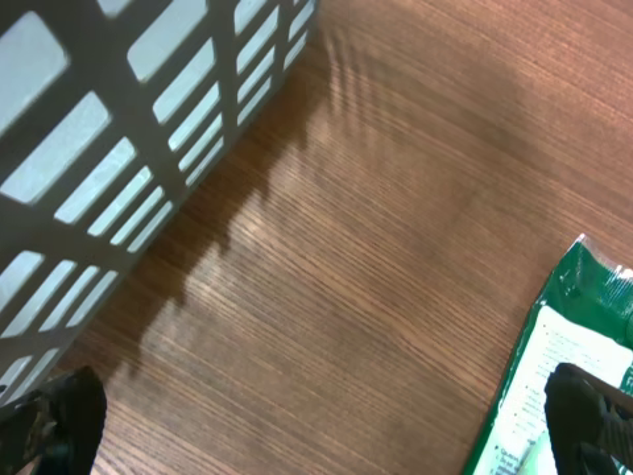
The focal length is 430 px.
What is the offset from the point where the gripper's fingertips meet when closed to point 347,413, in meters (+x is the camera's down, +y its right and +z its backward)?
(0.056, 0.014, -0.122)

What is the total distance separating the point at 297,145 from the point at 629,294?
20.5cm

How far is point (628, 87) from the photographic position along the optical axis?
27.1 centimetres

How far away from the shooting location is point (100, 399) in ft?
0.311

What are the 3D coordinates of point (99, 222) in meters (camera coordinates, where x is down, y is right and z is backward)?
(-0.005, -0.069, -0.138)

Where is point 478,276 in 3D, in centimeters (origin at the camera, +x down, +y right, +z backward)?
(2.2, 9.1, -23.7)

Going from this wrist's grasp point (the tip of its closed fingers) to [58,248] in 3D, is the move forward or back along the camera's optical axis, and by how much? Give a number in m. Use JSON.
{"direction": "forward", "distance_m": 0.029}

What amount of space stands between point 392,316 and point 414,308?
0.013 metres

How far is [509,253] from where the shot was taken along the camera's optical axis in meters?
0.241

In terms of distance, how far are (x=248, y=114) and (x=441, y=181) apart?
0.116m

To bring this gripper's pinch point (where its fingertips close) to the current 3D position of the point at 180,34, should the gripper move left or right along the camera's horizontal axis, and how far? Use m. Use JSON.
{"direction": "left", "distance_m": 0.036}

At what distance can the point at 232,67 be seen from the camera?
0.148m

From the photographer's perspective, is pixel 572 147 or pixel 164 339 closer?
pixel 164 339

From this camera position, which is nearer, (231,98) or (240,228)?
(231,98)

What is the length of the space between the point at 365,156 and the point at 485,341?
12.3 centimetres

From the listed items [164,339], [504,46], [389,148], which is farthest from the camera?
[504,46]

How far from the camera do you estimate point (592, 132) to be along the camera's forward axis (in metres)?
0.262

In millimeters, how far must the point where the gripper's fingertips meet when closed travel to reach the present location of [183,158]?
109

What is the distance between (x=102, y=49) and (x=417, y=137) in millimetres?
197

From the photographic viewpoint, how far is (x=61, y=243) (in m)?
0.124

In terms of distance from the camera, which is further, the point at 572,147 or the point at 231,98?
the point at 572,147

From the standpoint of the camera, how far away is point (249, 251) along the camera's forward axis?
0.232 metres

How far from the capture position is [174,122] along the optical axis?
0.448 feet

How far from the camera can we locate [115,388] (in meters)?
0.212

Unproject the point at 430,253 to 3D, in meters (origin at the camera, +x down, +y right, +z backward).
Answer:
(0.009, 0.064, -0.238)

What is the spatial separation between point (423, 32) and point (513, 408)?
22.7cm

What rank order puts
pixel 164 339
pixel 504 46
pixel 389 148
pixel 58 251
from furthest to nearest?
pixel 504 46, pixel 389 148, pixel 164 339, pixel 58 251
